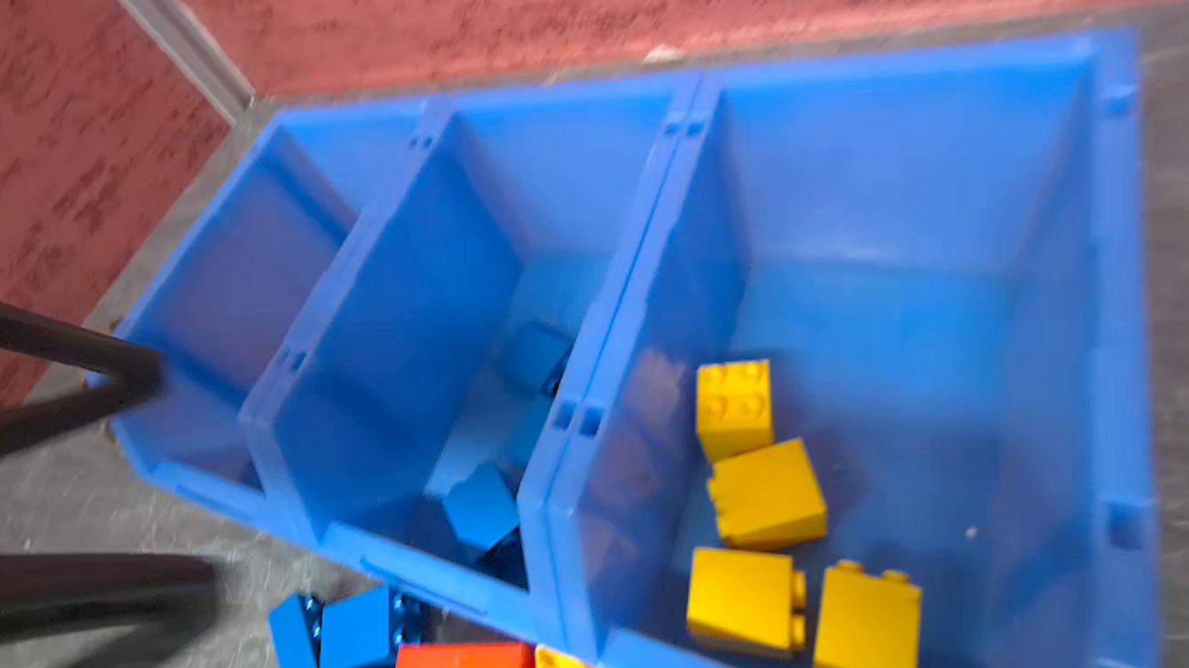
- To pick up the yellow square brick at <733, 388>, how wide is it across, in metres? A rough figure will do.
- around 0.03 metres
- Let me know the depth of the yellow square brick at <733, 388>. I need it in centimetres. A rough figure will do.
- around 27 centimetres
